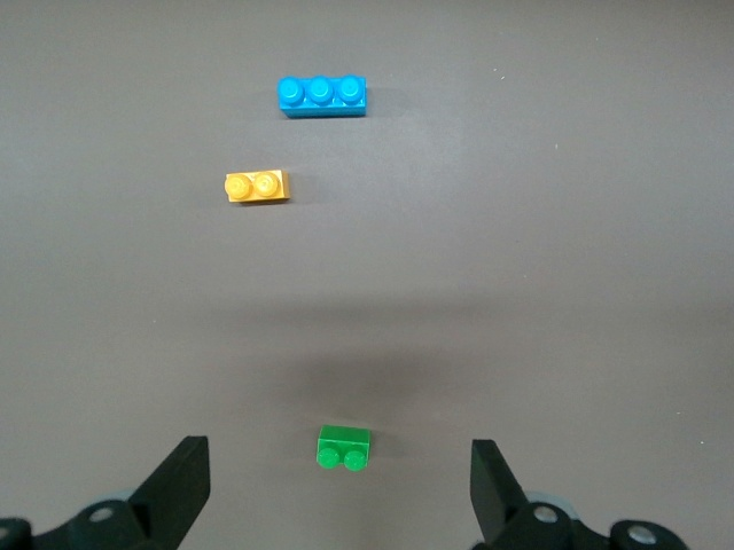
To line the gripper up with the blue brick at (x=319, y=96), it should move 4.5 centimeters to the left and 23.0 centimeters up.
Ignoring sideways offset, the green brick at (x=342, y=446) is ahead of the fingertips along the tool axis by 36.3 centimeters.
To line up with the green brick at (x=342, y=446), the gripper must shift left.
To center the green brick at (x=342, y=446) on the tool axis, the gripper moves 2.5 centimeters to the left and 17.3 centimeters down.
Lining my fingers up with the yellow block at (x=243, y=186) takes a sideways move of 13.3 centimeters to the left.
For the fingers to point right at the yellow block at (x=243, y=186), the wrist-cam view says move up.
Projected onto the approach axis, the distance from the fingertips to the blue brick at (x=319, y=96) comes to 32.9 centimeters.
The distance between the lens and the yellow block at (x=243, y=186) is 49.8 centimeters.
